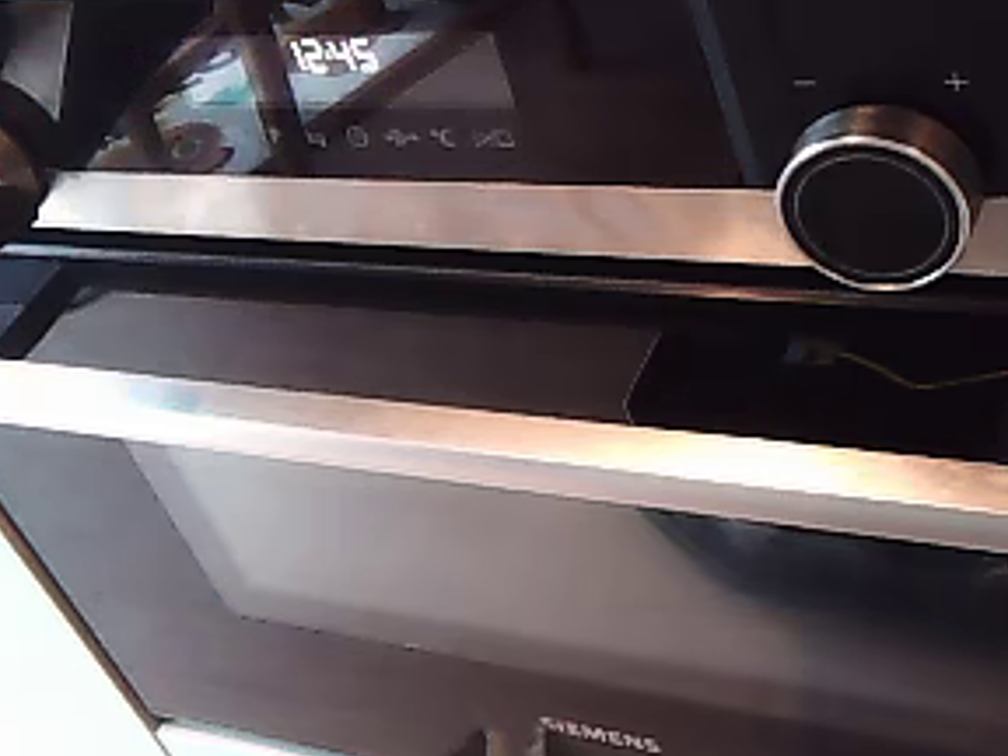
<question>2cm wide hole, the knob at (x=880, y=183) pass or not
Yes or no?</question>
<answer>no</answer>
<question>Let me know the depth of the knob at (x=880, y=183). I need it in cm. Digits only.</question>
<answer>36</answer>
